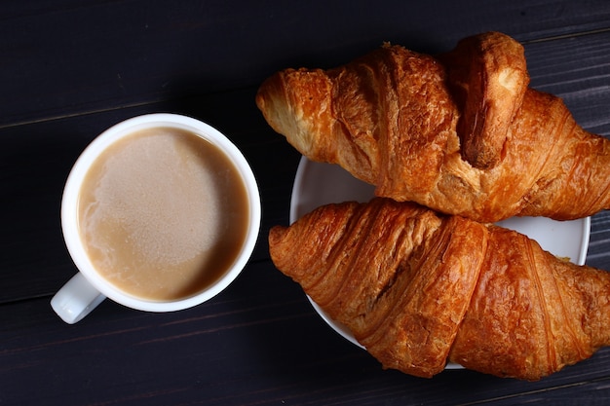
Find the true width of the cappuccino. [centimeters] A rough figure will do. Leave out the unit. 8
The white coffee mug: how wide? [centimeters] A rough figure will do. Leave out the unit. 9
3 centimetres wide hole, the mug handle pass or not
Return a boolean. True
From the image, estimate how long the white ceramic plate really is. [centimeters] A rough figure will do. Leave out the unit. 15
